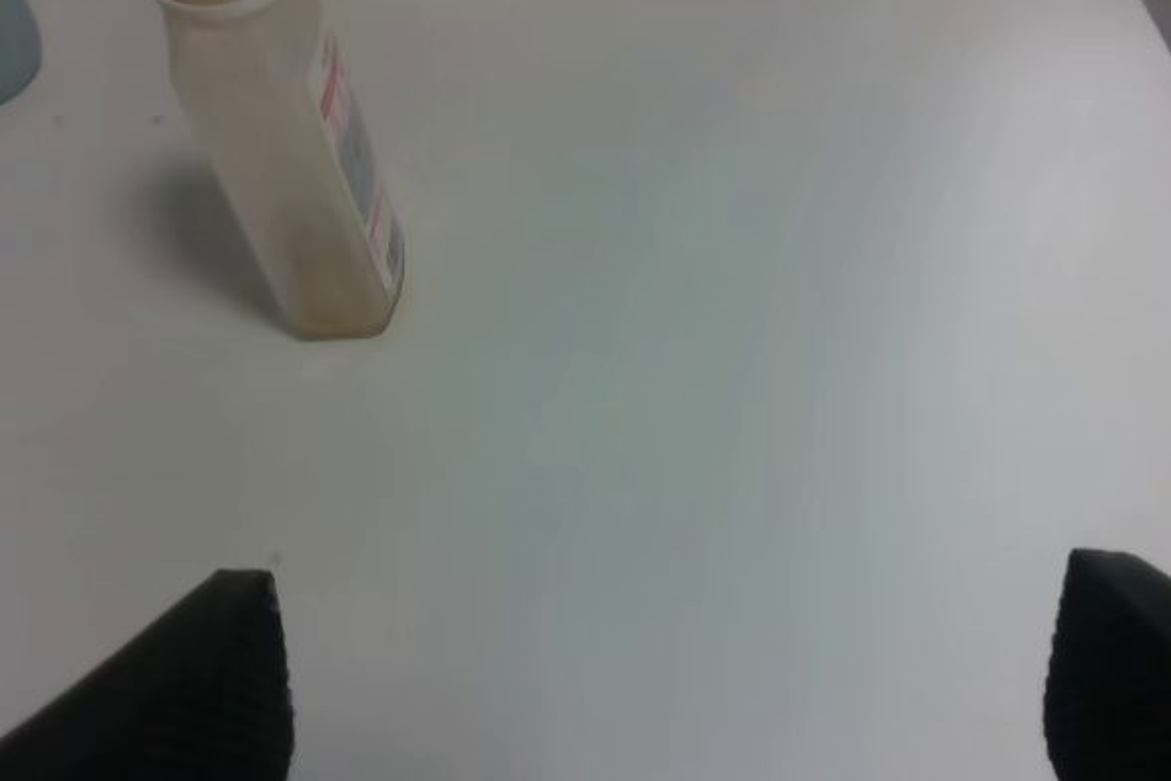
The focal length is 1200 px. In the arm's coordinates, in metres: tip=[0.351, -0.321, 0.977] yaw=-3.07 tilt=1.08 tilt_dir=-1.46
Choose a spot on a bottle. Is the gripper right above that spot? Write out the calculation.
Bottle: pixel (281, 152)
Spot straight below the gripper: below the image
Error right in the image ≈ -0.112 m
Error up in the image ≈ 0.218 m
Image right, in the arm's axes = (cos(yaw), sin(yaw)) = (cos(-3.07), sin(-3.07)) = (-0.997, -0.072)
Image up, in the arm's axes = (-sin(yaw), cos(yaw)) = (0.072, -0.997)
Move = error right · image right + error up · image up = -0.112 · (-0.997, -0.072) + 0.218 · (0.072, -0.997) = (0.127, -0.209) m
New position = tip + move = (0.351, -0.321) + (0.127, -0.209) = (0.478, -0.530) m
Distance to move = √(0.127² + (-0.209)²) = 0.245 m
Lined up (within 0.02 m)? 0.245 ≥ 0.02, so no
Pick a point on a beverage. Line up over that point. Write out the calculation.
Beverage: pixel (341, 303)
Spot straight below the gripper: below the image
Error right in the image ≈ -0.113 m
Error up in the image ≈ 0.221 m
Image right, in the arm's axes = (cos(yaw), sin(yaw)) = (cos(-3.07), sin(-3.07)) = (-0.997, -0.072)
Image up, in the arm's axes = (-sin(yaw), cos(yaw)) = (0.072, -0.997)
Move = error right · image right + error up · image up = -0.113 · (-0.997, -0.072) + 0.221 · (0.072, -0.997) = (0.129, -0.212) m
New position = tip + move = (0.351, -0.321) + (0.129, -0.212) = (0.480, -0.533) m
Distance to move = √(0.129² + (-0.212)²) = 0.248 m
Lined up already (within 0.02 m)? 0.248 ≥ 0.02, so no
